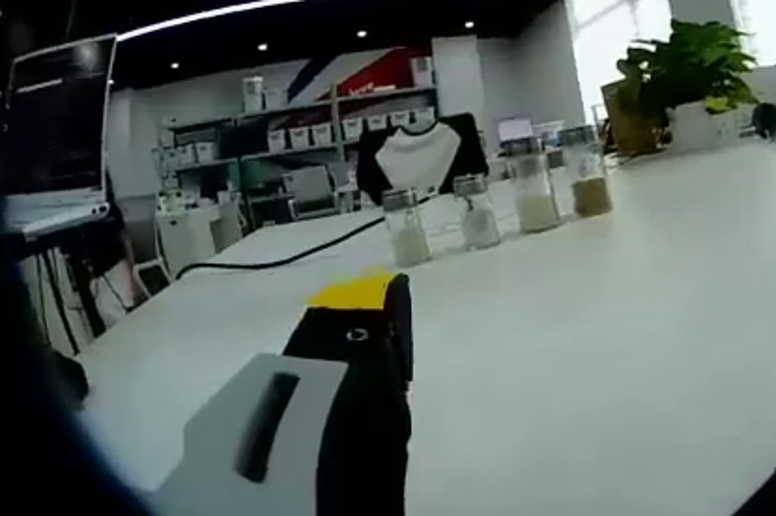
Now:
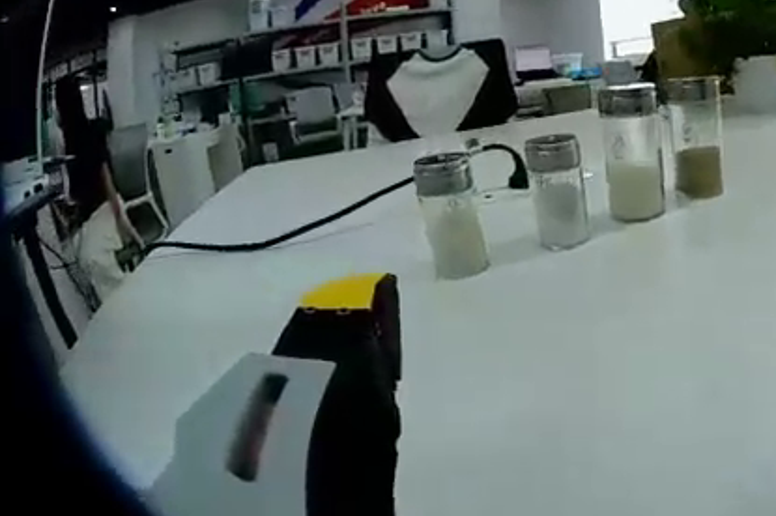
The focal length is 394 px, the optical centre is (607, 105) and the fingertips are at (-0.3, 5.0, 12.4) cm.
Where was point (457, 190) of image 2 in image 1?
[410, 208]
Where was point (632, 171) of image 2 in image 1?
[535, 198]
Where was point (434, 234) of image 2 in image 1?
[395, 242]
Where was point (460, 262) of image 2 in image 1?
[412, 257]
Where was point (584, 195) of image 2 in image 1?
[492, 213]
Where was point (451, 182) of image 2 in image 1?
[404, 202]
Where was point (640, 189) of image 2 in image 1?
[538, 208]
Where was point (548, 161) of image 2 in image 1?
[467, 187]
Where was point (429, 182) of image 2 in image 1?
[391, 202]
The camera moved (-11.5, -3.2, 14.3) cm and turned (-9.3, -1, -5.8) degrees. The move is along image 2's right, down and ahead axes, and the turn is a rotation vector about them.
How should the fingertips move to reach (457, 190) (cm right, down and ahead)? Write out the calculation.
In image 1: (410, 208)
Lens distortion: too large to triangulate
Depth ~ 25.8 cm
Right of the camera ~ -10.5 cm
Down from the camera ~ 5.9 cm
Offset = (right, down, depth) - fingertips = (-10.5, 5.9, 25.8) - (-0.3, 5.0, 12.4) = (-10.2, 0.9, 13.4) cm
Between the fingers? no
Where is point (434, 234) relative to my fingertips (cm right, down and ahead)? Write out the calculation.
In image 1: (395, 242)
Lens distortion: too large to triangulate
Depth ~ 25.5 cm
Right of the camera ~ -12.5 cm
Down from the camera ~ 9.3 cm
Offset = (right, down, depth) - fingertips = (-12.5, 9.3, 25.5) - (-0.3, 5.0, 12.4) = (-12.2, 4.3, 13.1) cm
Between the fingers? no
